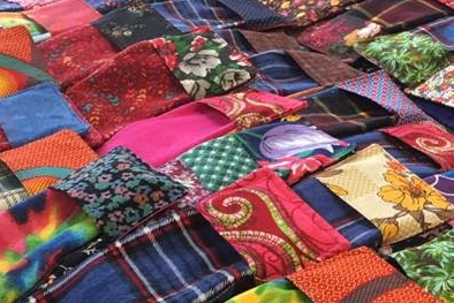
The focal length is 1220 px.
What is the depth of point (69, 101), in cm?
108.4
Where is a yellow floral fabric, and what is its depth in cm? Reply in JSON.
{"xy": [387, 194], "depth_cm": 92.7}
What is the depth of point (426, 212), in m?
0.922
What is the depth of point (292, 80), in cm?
115.1
